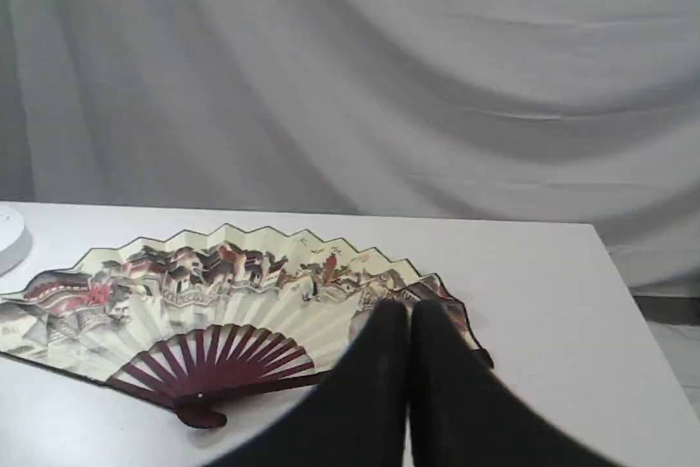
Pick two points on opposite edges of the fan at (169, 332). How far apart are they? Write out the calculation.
Physical size ≈ 47.2 cm
Endpoints: (17, 357), (445, 289)
Size in pixels = √((445 - 17)² + (357 - 289)²) = 433 px
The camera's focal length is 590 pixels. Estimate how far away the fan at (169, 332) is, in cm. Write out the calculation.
Depth = focal length × physical size / size in pixels = 590 × 47.2 / 433 = 64.3 cm
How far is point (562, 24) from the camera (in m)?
1.430
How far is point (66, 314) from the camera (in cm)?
67.8
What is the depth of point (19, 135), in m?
1.534
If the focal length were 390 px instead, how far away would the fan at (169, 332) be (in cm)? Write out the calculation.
Depth = focal length × physical size / size in pixels = 390 × 47.2 / 433 = 42.5 cm
